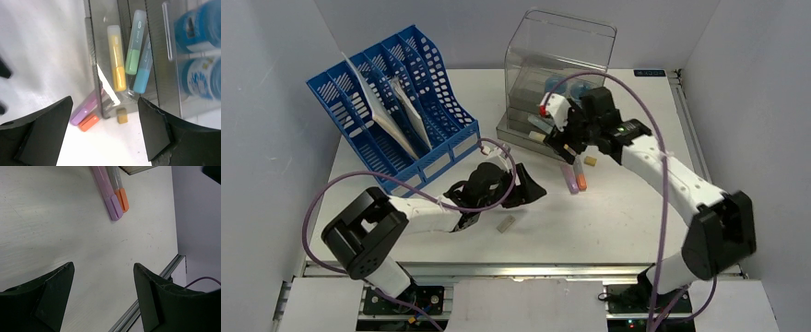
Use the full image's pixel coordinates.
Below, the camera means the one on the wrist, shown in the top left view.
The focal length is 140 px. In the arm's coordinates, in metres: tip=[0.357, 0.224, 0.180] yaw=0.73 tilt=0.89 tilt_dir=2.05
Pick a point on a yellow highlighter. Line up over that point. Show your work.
Yellow highlighter: pixel (117, 58)
Where the gripper would land: (87, 90)
Gap right in the picture: about 0.043 m
Gap up in the picture: about 0.060 m
Picture right, in the arm's axes = (cos(yaw), sin(yaw)) = (cos(0.73), sin(0.73)) = (0.745, 0.667)
Picture up, in the arm's axes = (-sin(yaw), cos(yaw)) = (-0.667, 0.745)
Move = gap right * picture right + gap up * picture up = 0.043 * (0.745, 0.667) + 0.060 * (-0.667, 0.745) = (-0.008, 0.073) m
New position = tip + move = (0.357, 0.224) + (-0.008, 0.073) = (0.349, 0.297) m
Length of the move = sqrt((-0.008)^2 + 0.073^2) = 0.073 m
Already lined up (within 0.02 m)? 0.073 >= 0.02, so no
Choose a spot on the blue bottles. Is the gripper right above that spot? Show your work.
Blue bottles: pixel (197, 24)
Where the gripper would land: (87, 90)
Gap right in the picture: about 0.117 m
Gap up in the picture: about 0.093 m
Picture right, in the arm's axes = (cos(yaw), sin(yaw)) = (cos(0.73), sin(0.73)) = (0.745, 0.667)
Picture up, in the arm's axes = (-sin(yaw), cos(yaw)) = (-0.667, 0.745)
Move = gap right * picture right + gap up * picture up = 0.117 * (0.745, 0.667) + 0.093 * (-0.667, 0.745) = (0.025, 0.147) m
New position = tip + move = (0.357, 0.224) + (0.025, 0.147) = (0.382, 0.371) m
Length of the move = sqrt(0.025^2 + 0.147^2) = 0.149 m
Lined up (within 0.02 m)? 0.149 >= 0.02, so no
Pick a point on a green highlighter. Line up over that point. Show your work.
Green highlighter: pixel (133, 45)
Where the gripper would land: (87, 90)
Gap right in the picture: about 0.073 m
Gap up in the picture: about 0.086 m
Picture right, in the arm's axes = (cos(yaw), sin(yaw)) = (cos(0.73), sin(0.73)) = (0.745, 0.667)
Picture up, in the arm's axes = (-sin(yaw), cos(yaw)) = (-0.667, 0.745)
Move = gap right * picture right + gap up * picture up = 0.073 * (0.745, 0.667) + 0.086 * (-0.667, 0.745) = (-0.003, 0.113) m
New position = tip + move = (0.357, 0.224) + (-0.003, 0.113) = (0.354, 0.337) m
Length of the move = sqrt((-0.003)^2 + 0.113^2) = 0.113 m
Already lined up (within 0.02 m)? 0.113 >= 0.02, so no
